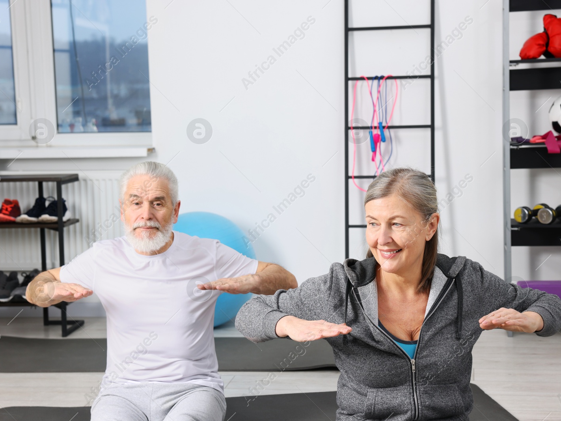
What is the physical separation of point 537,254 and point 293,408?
209 centimetres

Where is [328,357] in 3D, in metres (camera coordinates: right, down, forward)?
(0.26, 0.79, 3.07)

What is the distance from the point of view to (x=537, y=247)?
3.66m

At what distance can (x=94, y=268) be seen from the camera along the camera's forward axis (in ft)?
6.51

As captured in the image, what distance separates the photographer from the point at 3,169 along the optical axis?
13.1 feet

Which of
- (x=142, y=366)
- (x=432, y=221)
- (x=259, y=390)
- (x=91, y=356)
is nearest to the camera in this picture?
(x=432, y=221)

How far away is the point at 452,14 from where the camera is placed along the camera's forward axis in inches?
140

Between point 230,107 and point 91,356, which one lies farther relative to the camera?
point 230,107

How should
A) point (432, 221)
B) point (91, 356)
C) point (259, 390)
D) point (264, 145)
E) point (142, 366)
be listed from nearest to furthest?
point (432, 221)
point (142, 366)
point (259, 390)
point (91, 356)
point (264, 145)

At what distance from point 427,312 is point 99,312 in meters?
2.99

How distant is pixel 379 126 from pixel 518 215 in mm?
990

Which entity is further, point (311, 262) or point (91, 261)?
point (311, 262)

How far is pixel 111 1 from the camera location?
402 cm

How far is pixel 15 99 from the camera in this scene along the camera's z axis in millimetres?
4103

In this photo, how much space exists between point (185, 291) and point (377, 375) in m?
0.73

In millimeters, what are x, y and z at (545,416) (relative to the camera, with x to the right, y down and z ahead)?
(1082, 842, 2341)

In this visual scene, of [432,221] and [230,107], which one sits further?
[230,107]

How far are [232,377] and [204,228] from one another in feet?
3.15

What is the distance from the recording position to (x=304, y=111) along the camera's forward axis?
12.3ft

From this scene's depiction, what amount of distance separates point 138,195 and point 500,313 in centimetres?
121

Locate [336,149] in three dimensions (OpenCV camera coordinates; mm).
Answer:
(364, -400, 3745)

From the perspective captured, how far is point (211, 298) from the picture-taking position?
194cm

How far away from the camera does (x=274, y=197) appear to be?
12.5ft
